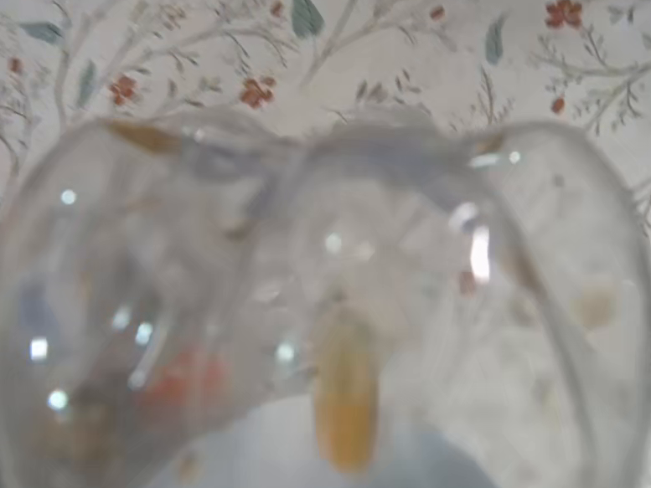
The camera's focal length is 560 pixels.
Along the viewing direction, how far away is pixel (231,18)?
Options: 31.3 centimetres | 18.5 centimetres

31.3 centimetres

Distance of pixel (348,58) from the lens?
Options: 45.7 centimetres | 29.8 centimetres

29.8 centimetres

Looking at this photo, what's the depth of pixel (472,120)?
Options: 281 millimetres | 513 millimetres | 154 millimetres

281 millimetres

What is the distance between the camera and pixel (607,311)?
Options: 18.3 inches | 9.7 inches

9.7 inches

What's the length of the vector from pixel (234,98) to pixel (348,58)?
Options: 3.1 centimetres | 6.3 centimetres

6.3 centimetres

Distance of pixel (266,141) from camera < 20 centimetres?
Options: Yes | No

No

